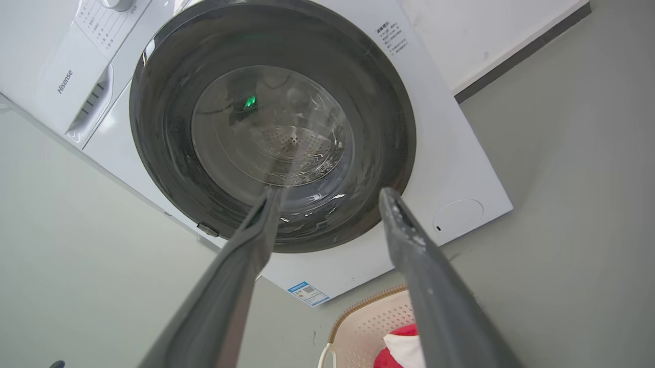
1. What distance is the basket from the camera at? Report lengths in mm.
545
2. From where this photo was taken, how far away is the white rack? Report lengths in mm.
not found
